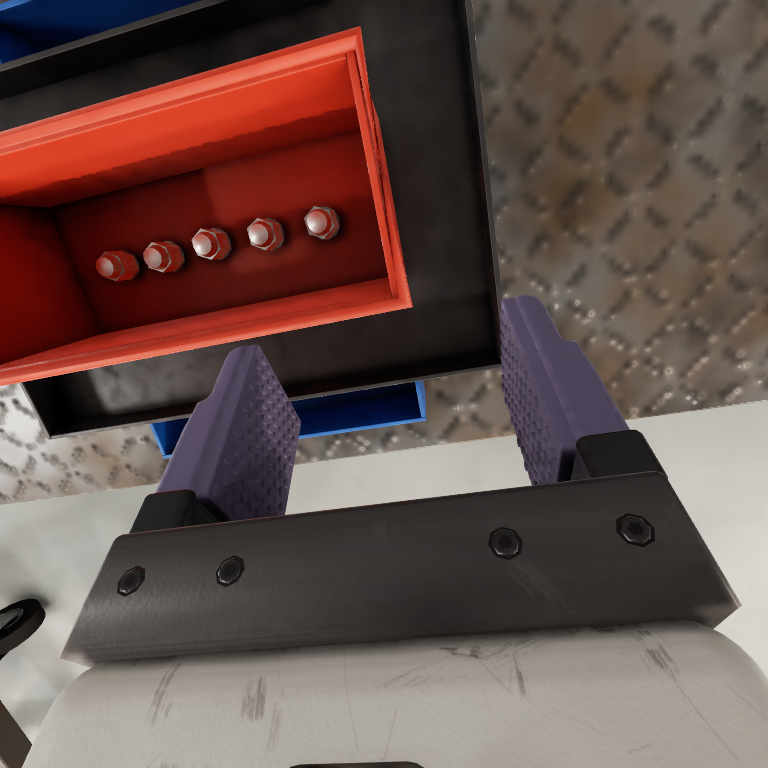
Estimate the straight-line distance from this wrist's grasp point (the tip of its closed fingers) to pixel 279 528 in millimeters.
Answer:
72

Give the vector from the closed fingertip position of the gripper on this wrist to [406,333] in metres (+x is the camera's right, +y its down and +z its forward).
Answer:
(0.017, -0.036, 0.201)

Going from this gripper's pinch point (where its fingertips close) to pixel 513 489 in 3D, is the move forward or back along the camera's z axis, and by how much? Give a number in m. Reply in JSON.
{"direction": "back", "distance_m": 0.066}

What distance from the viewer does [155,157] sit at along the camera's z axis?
9.97 inches

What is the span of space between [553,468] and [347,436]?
379mm

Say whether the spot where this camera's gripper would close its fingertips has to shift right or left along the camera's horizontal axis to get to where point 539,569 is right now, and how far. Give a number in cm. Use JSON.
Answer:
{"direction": "right", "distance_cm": 2.0}

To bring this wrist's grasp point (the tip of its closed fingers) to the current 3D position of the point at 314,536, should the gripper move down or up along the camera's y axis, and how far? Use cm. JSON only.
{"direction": "down", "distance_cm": 3.0}

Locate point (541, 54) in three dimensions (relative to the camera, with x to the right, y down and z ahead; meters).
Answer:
(0.125, -0.262, 0.323)

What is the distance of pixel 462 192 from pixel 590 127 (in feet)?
0.467

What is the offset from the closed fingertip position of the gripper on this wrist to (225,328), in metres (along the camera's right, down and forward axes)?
(-0.088, -0.025, 0.092)

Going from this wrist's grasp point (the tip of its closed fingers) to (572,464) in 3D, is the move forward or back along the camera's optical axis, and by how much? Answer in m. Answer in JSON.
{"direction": "back", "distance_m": 0.052}

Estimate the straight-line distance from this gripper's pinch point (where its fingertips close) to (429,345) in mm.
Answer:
208

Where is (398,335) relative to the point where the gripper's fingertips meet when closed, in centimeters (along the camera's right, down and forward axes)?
(1.1, -3.5, 20.2)

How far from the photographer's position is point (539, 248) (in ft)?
1.217

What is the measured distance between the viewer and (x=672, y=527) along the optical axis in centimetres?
5.6

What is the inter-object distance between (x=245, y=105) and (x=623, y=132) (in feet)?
1.004

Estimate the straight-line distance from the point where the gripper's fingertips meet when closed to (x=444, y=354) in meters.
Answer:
0.211

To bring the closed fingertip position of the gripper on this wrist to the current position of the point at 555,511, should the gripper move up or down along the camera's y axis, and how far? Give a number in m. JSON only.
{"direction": "down", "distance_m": 0.024}

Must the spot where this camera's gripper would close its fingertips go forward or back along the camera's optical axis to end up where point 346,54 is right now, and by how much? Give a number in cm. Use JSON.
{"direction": "forward", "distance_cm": 4.6}

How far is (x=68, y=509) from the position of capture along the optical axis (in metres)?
0.754
